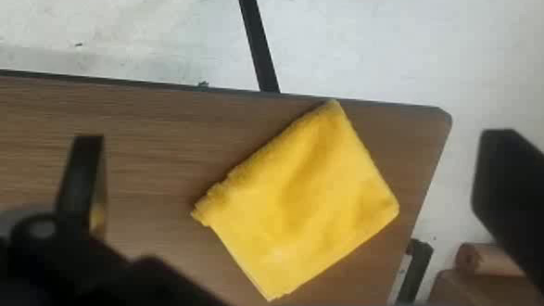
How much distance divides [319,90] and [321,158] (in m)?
0.850

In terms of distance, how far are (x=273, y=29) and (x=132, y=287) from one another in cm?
134.2

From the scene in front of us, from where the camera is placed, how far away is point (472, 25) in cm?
160.6

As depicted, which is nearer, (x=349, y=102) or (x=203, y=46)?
(x=349, y=102)

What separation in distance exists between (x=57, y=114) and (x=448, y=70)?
4.099ft

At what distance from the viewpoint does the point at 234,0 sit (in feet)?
4.434

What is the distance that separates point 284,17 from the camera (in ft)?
4.594

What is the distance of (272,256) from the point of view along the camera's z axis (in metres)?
0.715

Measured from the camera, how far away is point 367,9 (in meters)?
1.474

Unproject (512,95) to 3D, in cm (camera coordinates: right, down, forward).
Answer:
(58.3, -14.7, 176.3)

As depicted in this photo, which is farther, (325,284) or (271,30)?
(271,30)

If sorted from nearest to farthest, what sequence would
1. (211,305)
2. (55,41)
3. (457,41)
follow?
(211,305) < (55,41) < (457,41)

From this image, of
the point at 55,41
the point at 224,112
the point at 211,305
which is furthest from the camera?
the point at 55,41

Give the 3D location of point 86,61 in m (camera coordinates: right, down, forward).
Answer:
(-0.358, -0.175, 1.273)

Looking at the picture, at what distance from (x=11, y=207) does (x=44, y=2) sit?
0.715 metres

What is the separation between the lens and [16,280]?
0.349ft

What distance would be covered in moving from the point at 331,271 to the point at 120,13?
0.708m

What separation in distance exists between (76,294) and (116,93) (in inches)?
19.39

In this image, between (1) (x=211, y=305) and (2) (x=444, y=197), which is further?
(2) (x=444, y=197)

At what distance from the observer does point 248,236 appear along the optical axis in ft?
2.270

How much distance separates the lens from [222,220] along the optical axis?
668 mm

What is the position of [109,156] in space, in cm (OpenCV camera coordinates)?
(-14.4, 0.3, 59.4)

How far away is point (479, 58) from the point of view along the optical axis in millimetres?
1665
